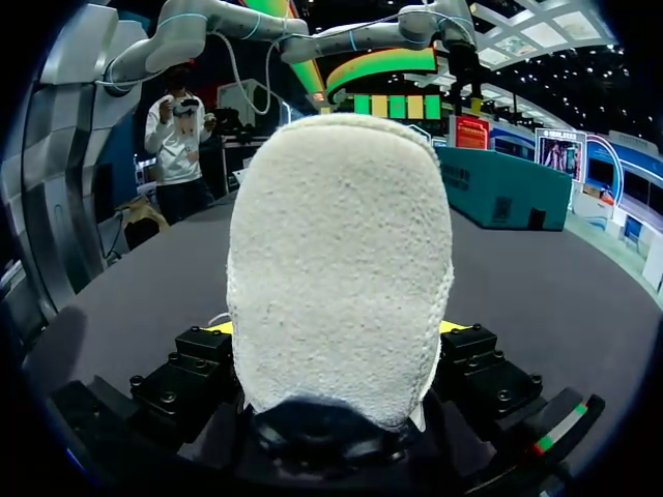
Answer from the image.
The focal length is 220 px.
Query: Let me know the depth of the shoe located at 342,259.
A: 0.05 m B: 0.08 m
Result: A
Query: So is the point at 480,261 further from the camera than 0.1 m, would you say?
A: No B: Yes
Result: B
Query: Relative to the camera, is the point at 400,64 nearer than the point at 204,201?
A: No B: Yes
Result: A
Query: How far does the camera sit from the point at 355,66?
A: 10.61 m B: 2.69 m C: 5.34 m D: 21.07 m
Result: C
